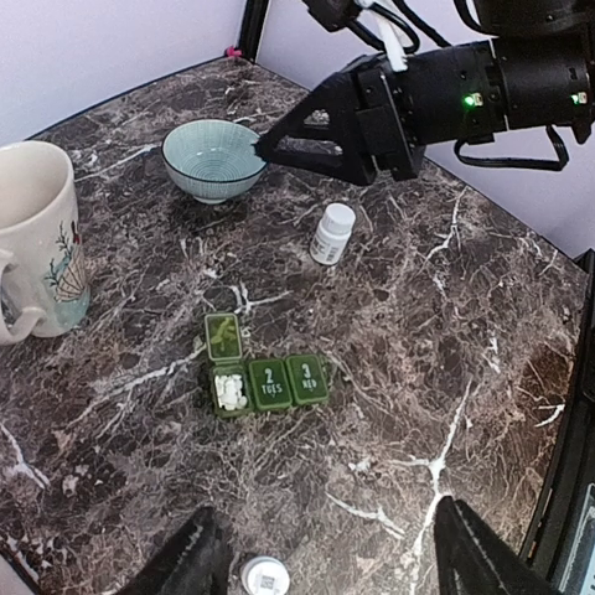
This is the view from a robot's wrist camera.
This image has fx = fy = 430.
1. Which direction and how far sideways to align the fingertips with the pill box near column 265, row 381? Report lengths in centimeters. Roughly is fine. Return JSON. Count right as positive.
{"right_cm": -5}
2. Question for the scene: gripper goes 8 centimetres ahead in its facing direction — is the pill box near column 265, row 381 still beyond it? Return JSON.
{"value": true}
